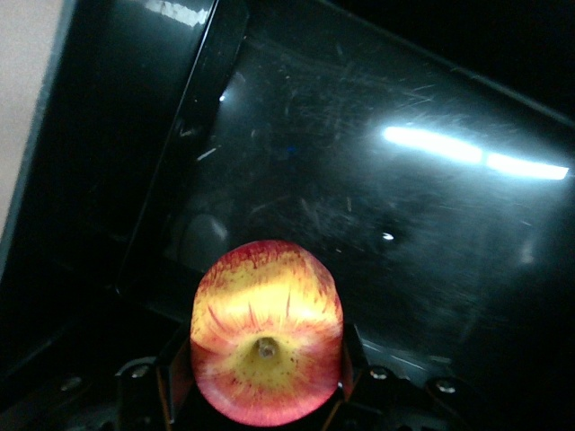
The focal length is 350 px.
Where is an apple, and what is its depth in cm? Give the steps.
Position in the image: (266, 331)
Edge pixels: (190, 333), (342, 333)
Size in pixels = 342 - 190 = 152 px
Actual size ≈ 5.9 cm
Depth = focal length × actual size / size in pixels = 350 × 5.9 / 152 = 13.6 cm
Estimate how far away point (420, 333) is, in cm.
23.7
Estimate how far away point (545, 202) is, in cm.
21.4
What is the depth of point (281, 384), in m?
0.135
